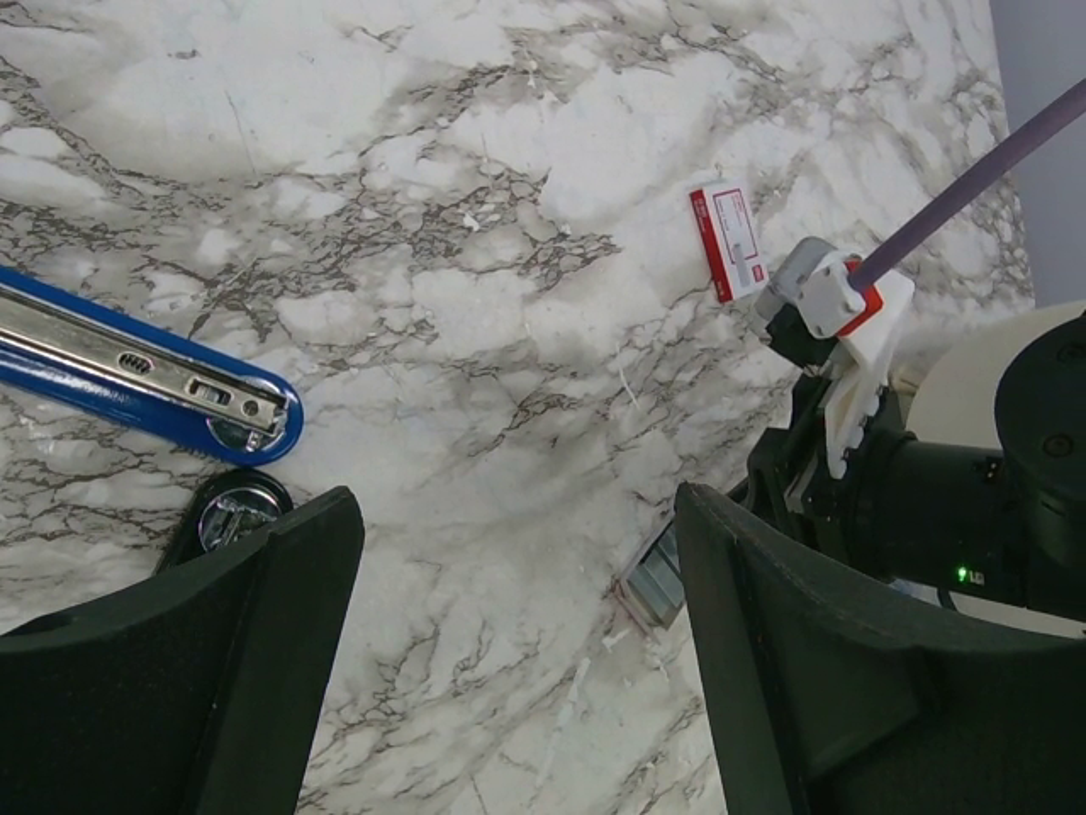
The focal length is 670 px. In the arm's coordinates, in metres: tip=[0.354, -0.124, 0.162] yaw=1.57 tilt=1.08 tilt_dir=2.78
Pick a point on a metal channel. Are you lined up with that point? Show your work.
Metal channel: pixel (36, 326)
Going straight down, the gripper lands at: (329, 492)
Gap right in the image ≈ -0.097 m
Gap up in the image ≈ 0.051 m
Image right, in the arm's axes = (cos(yaw), sin(yaw)) = (cos(1.57), sin(1.57)) = (0.001, 1.000)
Image up, in the arm's axes = (-sin(yaw), cos(yaw)) = (-1.000, 0.001)
Move = gap right × image right + gap up × image up = -0.097 × (0.001, 1.000) + 0.051 × (-1.000, 0.001) = (-0.051, -0.097) m
Goal = tip + move = (0.354, -0.124) + (-0.051, -0.097) = (0.303, -0.221) m
Distance to move = √((-0.051)² + (-0.097)²) = 0.110 m
Lined up (within 0.02 m)? 0.110 ≥ 0.02, so no
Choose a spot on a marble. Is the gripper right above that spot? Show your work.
Marble: pixel (413, 204)
Going straight down, the gripper lands at: (329, 492)
Gap right in the image ≈ 0.033 m
Gap up in the image ≈ 0.127 m
Image right, in the arm's axes = (cos(yaw), sin(yaw)) = (cos(1.57), sin(1.57)) = (0.001, 1.000)
Image up, in the arm's axes = (-sin(yaw), cos(yaw)) = (-1.000, 0.001)
Move = gap right × image right + gap up × image up = 0.033 × (0.001, 1.000) + 0.127 × (-1.000, 0.001) = (-0.127, 0.033) m
Goal = tip + move = (0.354, -0.124) + (-0.127, 0.033) = (0.227, -0.091) m
Distance to move = √((-0.127)² + 0.033²) = 0.131 m
Lined up (within 0.02 m)? 0.131 ≥ 0.02, so no
